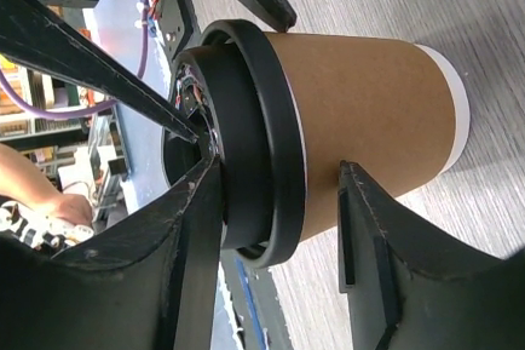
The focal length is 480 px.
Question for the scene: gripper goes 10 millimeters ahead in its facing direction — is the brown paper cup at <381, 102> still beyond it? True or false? true
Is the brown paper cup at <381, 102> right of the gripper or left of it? right
